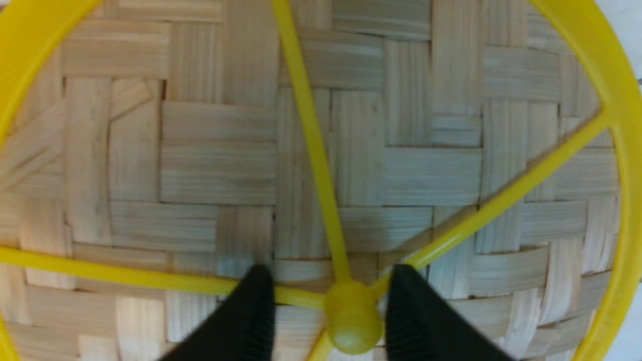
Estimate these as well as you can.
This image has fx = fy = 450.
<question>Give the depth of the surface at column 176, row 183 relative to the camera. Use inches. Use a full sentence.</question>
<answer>The camera is separated from the surface at column 176, row 183 by 4.4 in.</answer>
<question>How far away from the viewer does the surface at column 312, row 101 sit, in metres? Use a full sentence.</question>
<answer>Looking through the camera, the surface at column 312, row 101 is about 0.113 m away.</answer>
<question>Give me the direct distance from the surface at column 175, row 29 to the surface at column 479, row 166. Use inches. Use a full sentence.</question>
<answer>As the crow flies, the surface at column 175, row 29 to the surface at column 479, row 166 is 3.3 in.</answer>
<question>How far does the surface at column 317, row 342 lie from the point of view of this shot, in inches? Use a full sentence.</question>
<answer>The camera is separated from the surface at column 317, row 342 by 4.9 in.</answer>
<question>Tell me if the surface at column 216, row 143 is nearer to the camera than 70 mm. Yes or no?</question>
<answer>No</answer>
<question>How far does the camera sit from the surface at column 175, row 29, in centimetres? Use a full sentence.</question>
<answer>The surface at column 175, row 29 has a depth from the camera of 10.9 cm.</answer>
